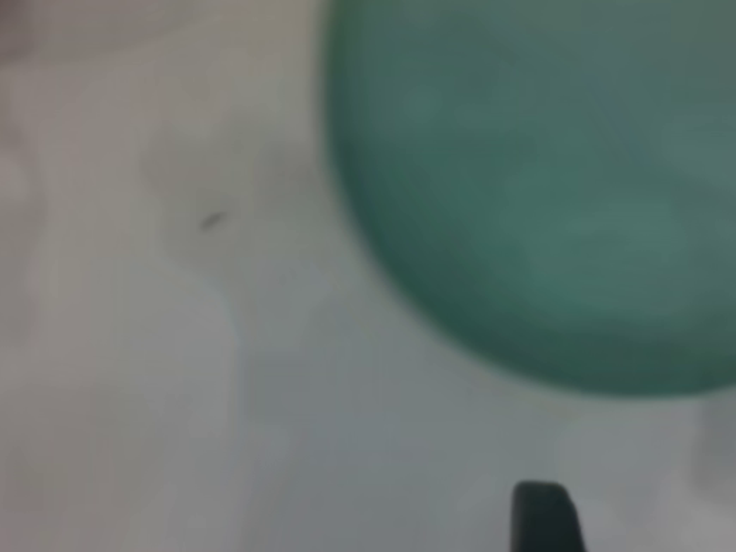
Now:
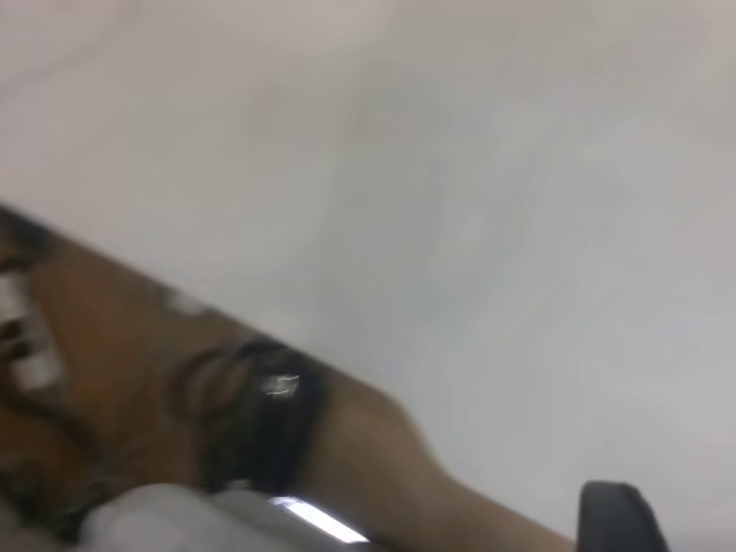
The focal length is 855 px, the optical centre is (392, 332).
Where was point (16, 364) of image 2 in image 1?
out of view
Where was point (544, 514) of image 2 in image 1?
out of view
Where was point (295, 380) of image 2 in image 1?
out of view
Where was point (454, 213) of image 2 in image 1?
out of view
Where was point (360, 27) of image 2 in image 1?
[110, 318]
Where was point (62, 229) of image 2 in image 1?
out of view
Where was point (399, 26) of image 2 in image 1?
[156, 304]
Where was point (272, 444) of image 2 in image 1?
out of view
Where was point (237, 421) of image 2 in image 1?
out of view
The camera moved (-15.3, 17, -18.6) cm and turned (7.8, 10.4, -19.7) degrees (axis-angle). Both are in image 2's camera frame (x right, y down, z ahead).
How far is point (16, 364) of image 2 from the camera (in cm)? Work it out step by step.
Match in image 1: out of view, so can't triangulate
Depth ≈ 51.4 cm
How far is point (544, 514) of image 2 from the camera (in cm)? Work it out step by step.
Match in image 1: out of view, so can't triangulate
Depth ≈ 43.2 cm
